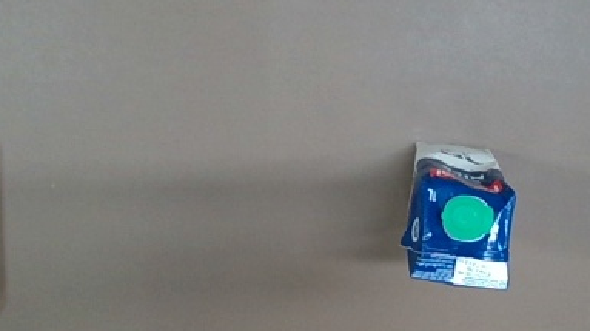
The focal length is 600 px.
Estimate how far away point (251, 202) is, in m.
0.62
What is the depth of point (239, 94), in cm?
60.0
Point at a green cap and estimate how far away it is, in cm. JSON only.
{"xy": [467, 216], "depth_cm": 41.0}
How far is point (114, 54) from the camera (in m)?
0.60
